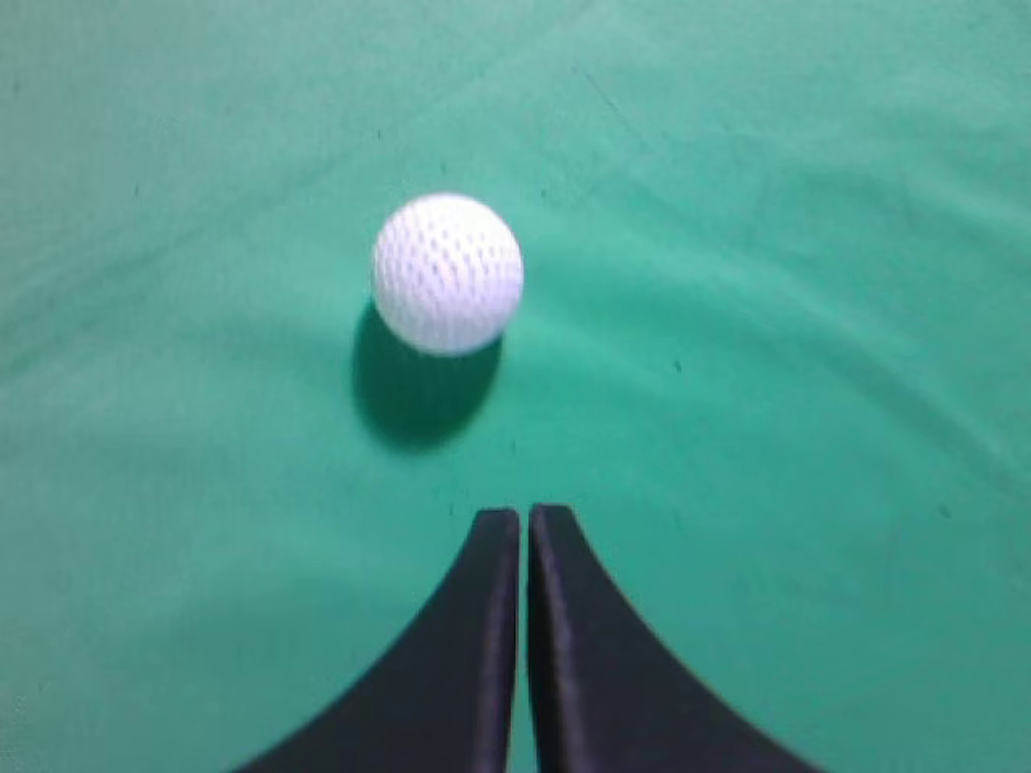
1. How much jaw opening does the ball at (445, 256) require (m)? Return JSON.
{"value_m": 0.037}
